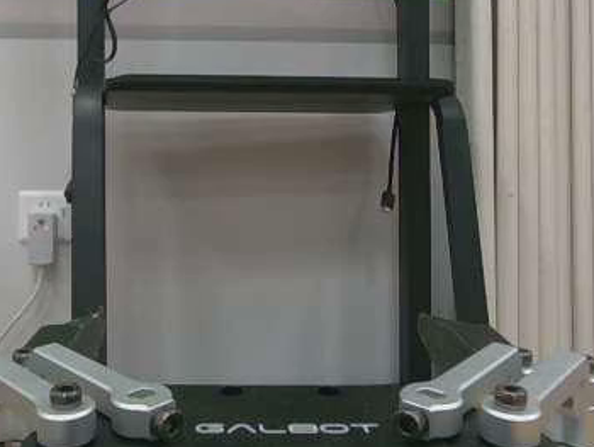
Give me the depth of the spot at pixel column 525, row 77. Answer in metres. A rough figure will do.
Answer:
0.87 m
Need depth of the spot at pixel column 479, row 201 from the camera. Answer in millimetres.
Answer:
877 mm
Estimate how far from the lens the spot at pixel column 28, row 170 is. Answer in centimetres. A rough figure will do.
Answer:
82 cm
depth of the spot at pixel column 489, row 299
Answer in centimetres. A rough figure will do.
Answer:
88 cm
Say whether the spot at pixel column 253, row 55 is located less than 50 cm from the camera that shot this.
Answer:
no
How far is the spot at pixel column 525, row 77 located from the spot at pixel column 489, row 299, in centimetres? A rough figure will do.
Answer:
33 cm
